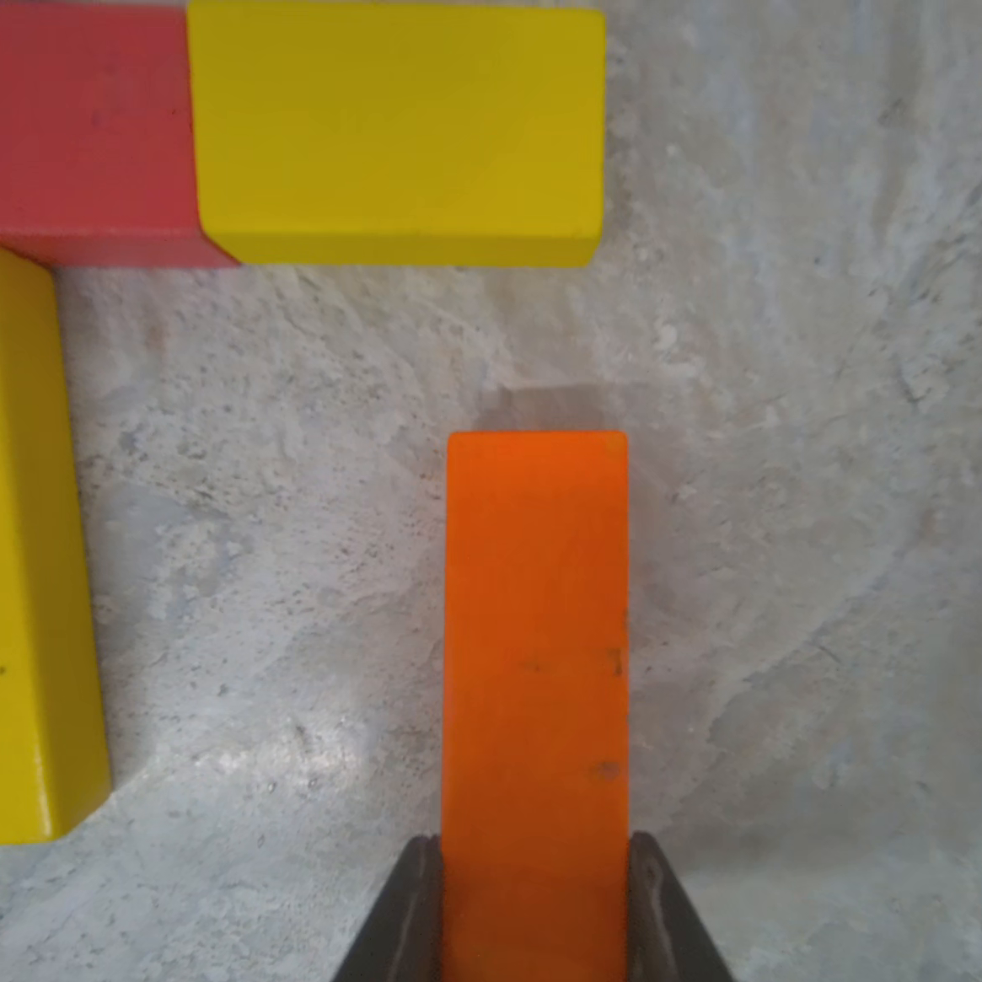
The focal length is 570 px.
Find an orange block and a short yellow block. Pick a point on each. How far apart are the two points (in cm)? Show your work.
Orange block: pixel (535, 613), depth ≈ 8.6 cm
Short yellow block: pixel (395, 131), depth ≈ 8.7 cm
Offset across the image ≈ 7.2 cm
Depth offset = 8.7 − 8.6 = 0.1 cm
Distance = √(offset across the image² + depth offset²) = √(7.2² + 0.1²) = 7.2 cm
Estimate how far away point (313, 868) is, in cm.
11.5
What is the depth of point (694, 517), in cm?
11.0
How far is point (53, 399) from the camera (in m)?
0.10
